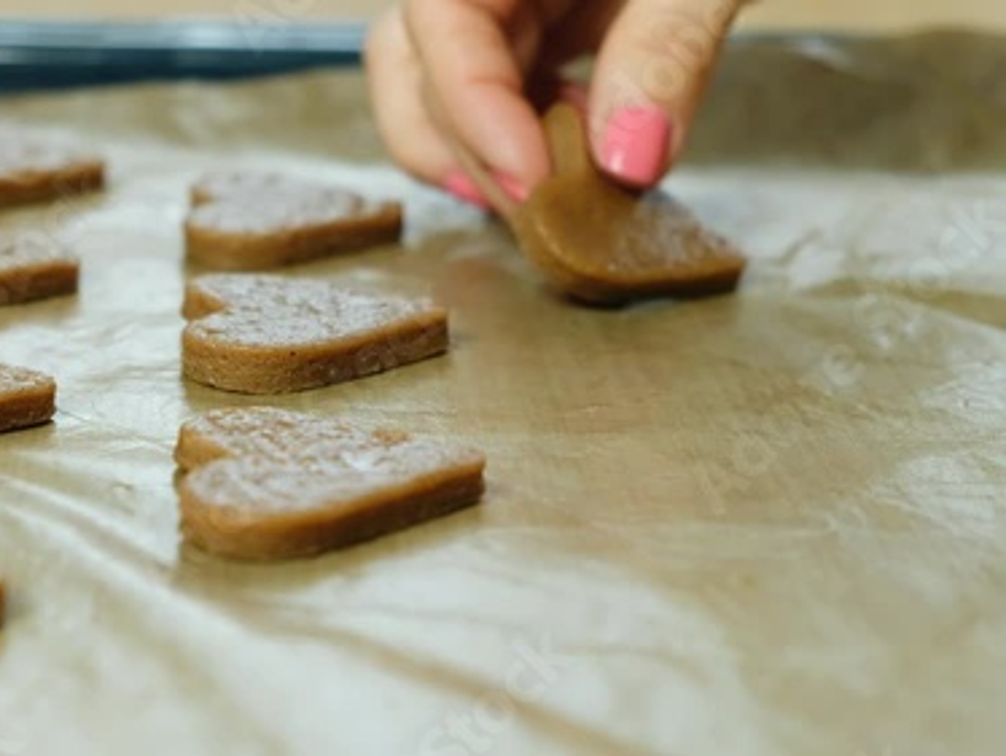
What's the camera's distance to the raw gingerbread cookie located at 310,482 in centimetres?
roughly 55.4 cm
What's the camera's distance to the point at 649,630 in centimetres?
roughly 51.8 cm
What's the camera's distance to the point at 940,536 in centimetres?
roughly 56.0 cm
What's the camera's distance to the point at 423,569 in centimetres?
roughly 54.0 cm
